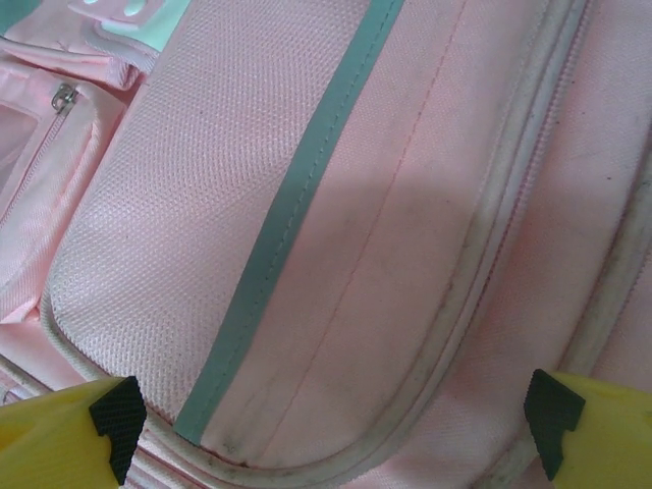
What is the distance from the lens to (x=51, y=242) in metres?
0.163

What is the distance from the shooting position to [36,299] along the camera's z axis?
0.168 meters

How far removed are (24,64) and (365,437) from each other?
0.834 ft

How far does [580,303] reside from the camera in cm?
10.6

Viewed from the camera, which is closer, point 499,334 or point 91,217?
point 499,334

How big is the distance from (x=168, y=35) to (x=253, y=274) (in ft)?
0.446

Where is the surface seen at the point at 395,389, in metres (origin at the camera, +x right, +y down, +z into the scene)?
(0.018, 0.037, 0.106)

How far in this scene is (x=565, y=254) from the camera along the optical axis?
108mm

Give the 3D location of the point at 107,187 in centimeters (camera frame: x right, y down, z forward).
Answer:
(-8.2, -2.3, 15.1)

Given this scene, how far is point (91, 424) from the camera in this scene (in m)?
0.076

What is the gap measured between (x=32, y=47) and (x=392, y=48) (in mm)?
207

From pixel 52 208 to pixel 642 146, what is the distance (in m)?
0.205

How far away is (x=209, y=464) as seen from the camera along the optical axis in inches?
4.34

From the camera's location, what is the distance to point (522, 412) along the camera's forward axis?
105 millimetres

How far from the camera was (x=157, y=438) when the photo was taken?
4.54 inches
